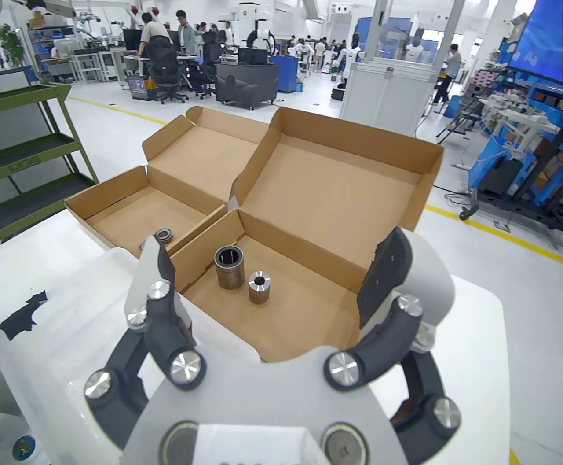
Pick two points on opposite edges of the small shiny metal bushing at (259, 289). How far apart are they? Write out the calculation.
Actual span ≈ 5.8 cm
Endpoints: (259, 271), (259, 304)
Span in the image = 304 - 271 = 33 px
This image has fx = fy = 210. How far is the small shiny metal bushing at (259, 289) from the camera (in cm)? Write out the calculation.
Distance from the camera = focal length * actual span / span in the image = 210 * 5.8 / 33 = 36.9 cm
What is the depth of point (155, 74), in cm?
284.8
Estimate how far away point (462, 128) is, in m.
2.33
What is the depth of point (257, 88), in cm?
276.4
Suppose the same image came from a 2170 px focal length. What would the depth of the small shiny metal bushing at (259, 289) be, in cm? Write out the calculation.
Distance from the camera = focal length * actual span / span in the image = 2170 * 5.8 / 33 = 381.4 cm
